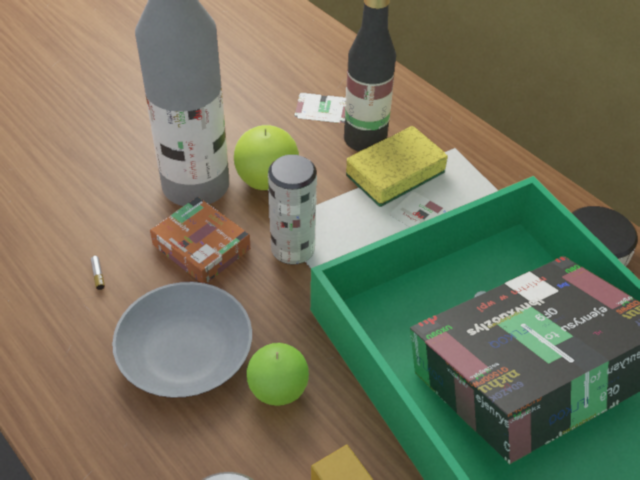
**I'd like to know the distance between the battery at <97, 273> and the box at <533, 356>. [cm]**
I get 49.5 cm.

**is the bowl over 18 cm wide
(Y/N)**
N

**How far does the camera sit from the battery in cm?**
The camera is 96.0 cm from the battery.

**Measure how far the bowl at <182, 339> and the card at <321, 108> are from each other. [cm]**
Close to 42.5 cm.

